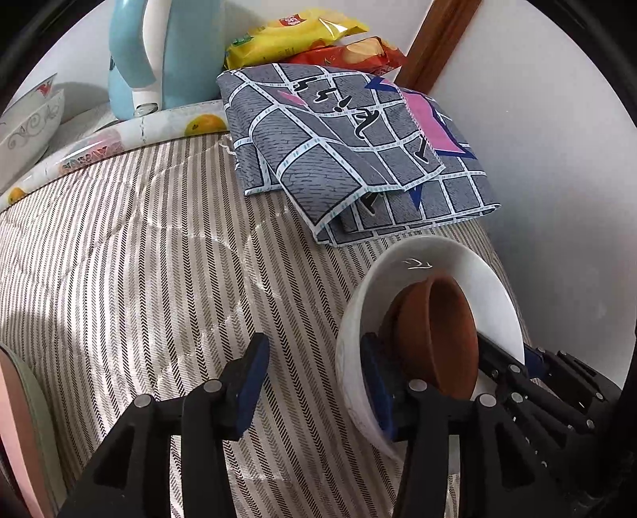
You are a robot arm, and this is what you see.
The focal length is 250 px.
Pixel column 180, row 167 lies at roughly 169 mm from the camera.
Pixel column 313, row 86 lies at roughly 167 mm from the camera.
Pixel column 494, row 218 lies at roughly 326 mm from the camera.
